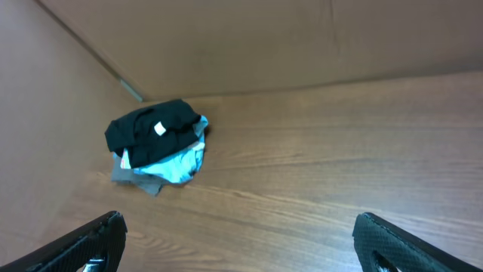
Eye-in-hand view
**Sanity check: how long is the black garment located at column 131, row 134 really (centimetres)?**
25.8 centimetres

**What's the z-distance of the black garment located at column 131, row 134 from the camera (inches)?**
28.0 inches

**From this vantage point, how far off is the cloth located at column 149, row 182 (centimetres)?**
75.6 centimetres

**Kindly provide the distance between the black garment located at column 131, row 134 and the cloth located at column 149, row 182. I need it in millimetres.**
158 millimetres

